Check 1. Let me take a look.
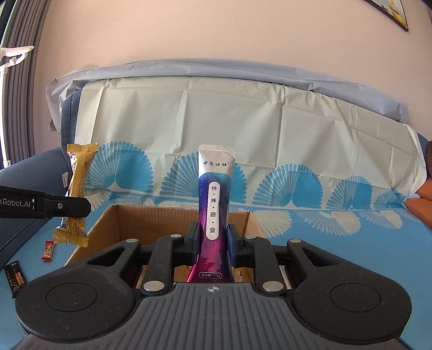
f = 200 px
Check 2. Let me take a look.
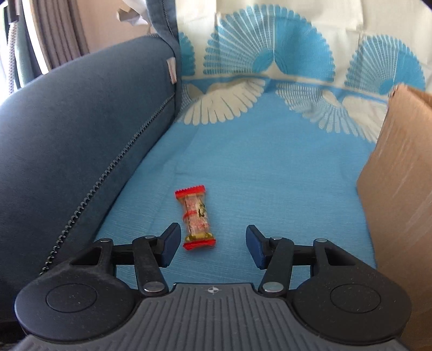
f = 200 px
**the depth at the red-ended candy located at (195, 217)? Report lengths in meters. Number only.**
0.177

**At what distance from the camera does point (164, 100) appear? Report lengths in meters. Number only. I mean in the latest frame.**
0.335

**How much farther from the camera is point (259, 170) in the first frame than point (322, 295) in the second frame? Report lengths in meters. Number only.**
0.600

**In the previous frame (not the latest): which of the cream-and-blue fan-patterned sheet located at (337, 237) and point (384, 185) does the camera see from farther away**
point (384, 185)

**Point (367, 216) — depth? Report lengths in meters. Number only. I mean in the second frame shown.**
0.158

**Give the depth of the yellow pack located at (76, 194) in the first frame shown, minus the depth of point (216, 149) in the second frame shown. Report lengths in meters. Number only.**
-0.097

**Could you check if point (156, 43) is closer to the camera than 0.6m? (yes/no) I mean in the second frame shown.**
Yes

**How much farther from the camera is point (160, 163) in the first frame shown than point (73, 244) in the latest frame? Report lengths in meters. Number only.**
0.456

